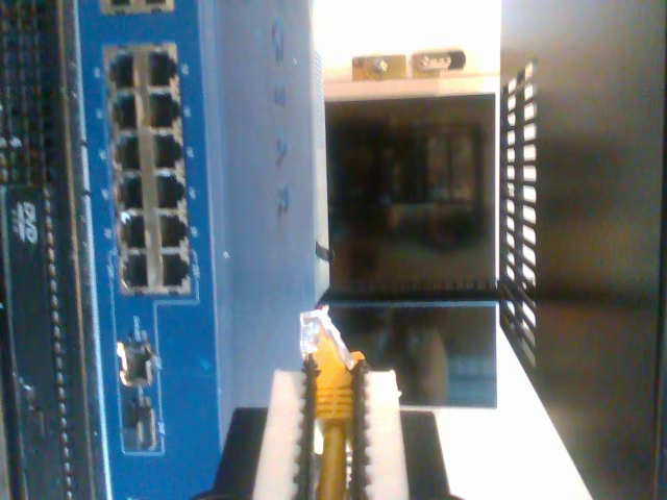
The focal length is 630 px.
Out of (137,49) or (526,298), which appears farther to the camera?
(526,298)

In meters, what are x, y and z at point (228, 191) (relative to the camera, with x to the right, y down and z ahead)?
(-0.044, -0.022, 0.246)

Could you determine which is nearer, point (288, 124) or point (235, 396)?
point (235, 396)

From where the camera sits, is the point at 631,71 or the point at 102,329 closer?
the point at 102,329

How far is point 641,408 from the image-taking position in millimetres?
248

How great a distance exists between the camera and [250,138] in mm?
282

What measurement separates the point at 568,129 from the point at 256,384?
21.3 centimetres

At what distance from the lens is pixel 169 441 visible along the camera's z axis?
23.8 cm

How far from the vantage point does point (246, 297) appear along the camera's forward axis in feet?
0.892

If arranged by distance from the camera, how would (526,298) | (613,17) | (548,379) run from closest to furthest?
(613,17) → (548,379) → (526,298)

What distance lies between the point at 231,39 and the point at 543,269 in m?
0.256

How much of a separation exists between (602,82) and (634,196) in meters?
0.066

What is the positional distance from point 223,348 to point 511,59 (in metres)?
0.402

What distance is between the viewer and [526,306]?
18.59 inches

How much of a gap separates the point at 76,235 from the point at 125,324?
0.037 meters

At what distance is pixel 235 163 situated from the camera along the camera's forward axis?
257mm

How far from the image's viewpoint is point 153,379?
23.5 centimetres

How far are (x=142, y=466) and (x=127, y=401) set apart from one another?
2.6cm

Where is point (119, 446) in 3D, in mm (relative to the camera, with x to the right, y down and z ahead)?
(-83, 75, 239)

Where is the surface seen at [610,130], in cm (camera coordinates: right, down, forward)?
(11.8, -5.1, 28.2)

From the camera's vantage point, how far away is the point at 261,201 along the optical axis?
29.9 centimetres

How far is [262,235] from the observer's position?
301 mm

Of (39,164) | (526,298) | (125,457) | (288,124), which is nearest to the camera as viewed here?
(39,164)
